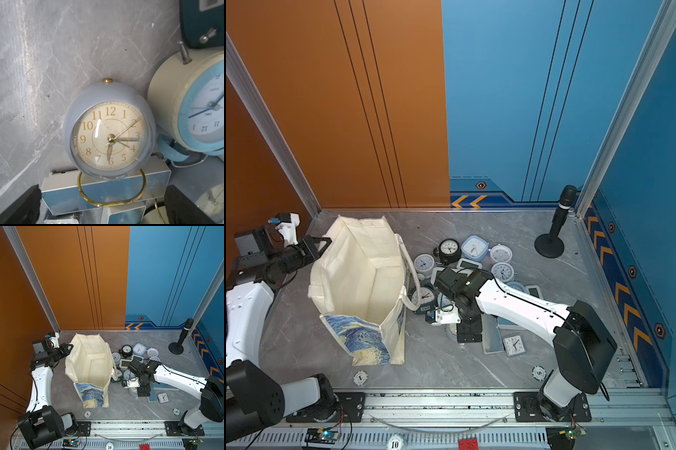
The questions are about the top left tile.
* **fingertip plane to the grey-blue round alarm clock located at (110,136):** 3.7 centimetres
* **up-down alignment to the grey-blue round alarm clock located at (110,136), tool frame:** Up 1.9 centimetres
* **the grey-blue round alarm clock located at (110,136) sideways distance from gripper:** Right 0.6 centimetres
